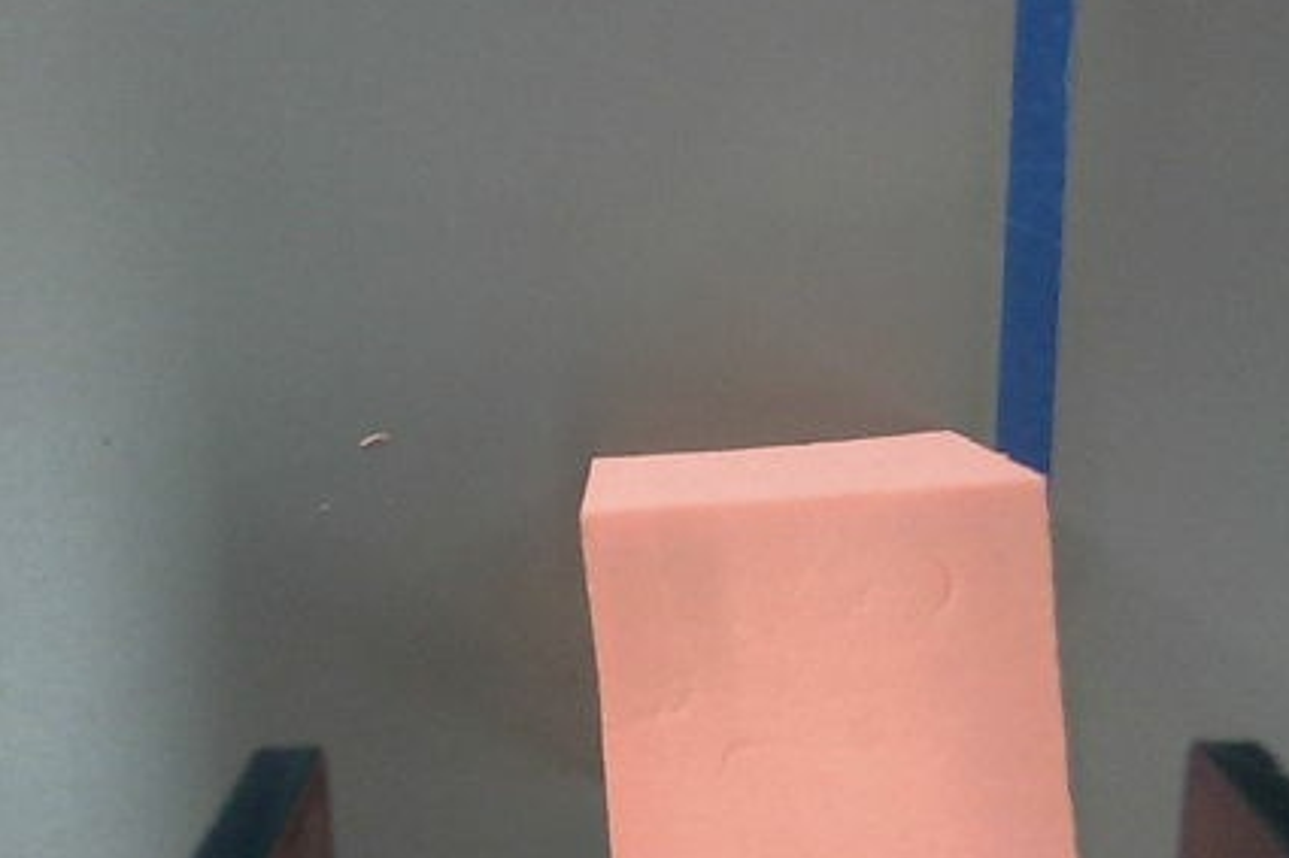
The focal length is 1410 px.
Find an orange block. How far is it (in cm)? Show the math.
Pixel: (823, 620)
Edge pixels: (600, 708), (1056, 670)
Span in pixels = √((1056 − 600)² + (708 − 670)²) = 458 px
Physical span ≈ 5.8 cm
Depth = focal length × physical span ÷ span in pixels = 1410 × 5.8 ÷ 458 = 17.9 cm
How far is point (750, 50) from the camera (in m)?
0.24
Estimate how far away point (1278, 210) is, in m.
0.24
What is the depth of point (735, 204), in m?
0.24
